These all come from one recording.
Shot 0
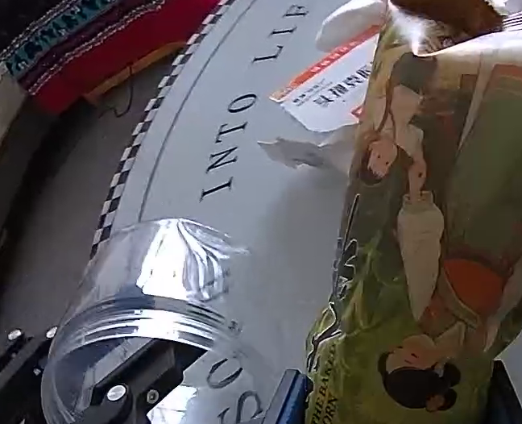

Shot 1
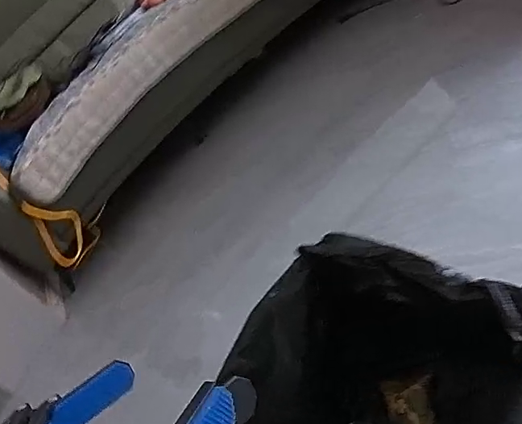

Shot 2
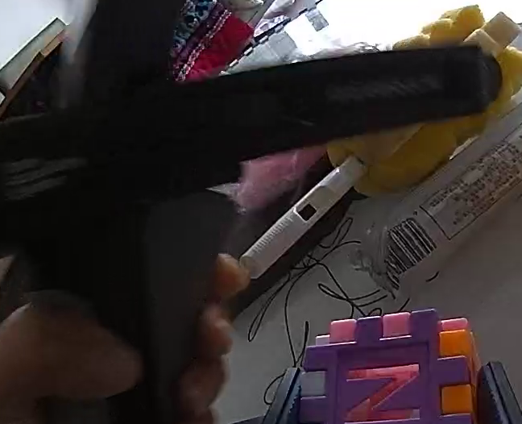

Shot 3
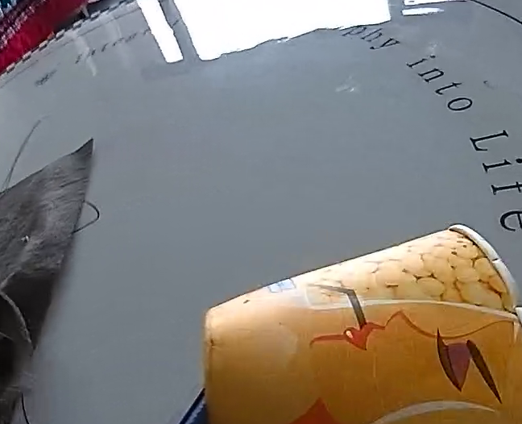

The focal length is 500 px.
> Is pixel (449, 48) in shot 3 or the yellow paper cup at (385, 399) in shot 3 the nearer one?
The yellow paper cup at (385, 399) in shot 3.
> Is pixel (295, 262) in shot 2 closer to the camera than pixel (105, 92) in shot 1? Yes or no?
Yes.
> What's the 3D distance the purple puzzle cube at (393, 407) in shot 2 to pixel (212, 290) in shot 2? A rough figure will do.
Approx. 63 mm.
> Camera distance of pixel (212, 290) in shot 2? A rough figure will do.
Approx. 140 mm.
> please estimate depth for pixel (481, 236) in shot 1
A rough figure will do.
Approx. 773 mm.
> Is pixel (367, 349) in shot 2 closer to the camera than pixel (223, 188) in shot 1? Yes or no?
Yes.
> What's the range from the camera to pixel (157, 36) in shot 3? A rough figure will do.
Approx. 408 mm.
